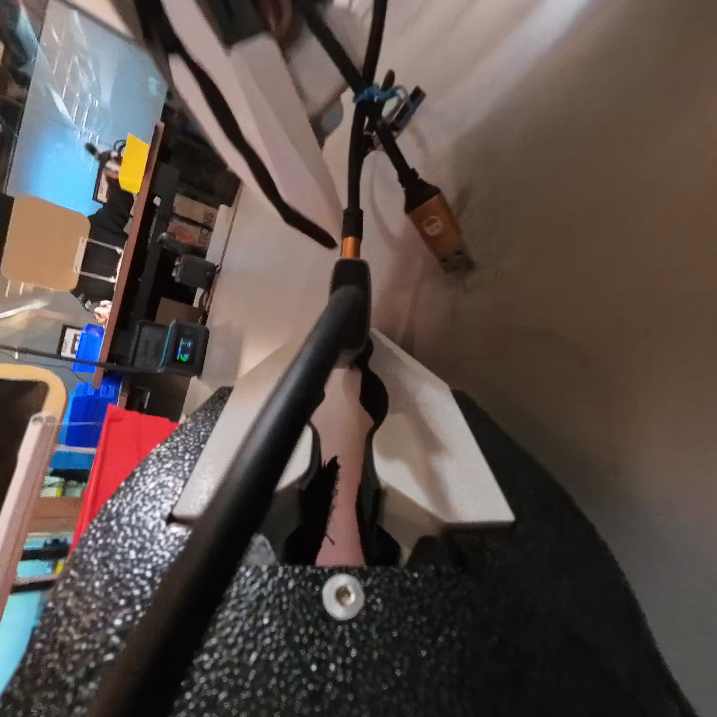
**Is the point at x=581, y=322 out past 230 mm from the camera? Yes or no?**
No.

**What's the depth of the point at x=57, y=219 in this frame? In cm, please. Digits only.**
130.8

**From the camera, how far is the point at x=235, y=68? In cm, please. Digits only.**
10.0

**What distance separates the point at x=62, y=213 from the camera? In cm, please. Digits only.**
131.4

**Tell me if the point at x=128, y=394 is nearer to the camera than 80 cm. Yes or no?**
No.

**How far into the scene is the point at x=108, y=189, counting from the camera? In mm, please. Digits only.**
2143

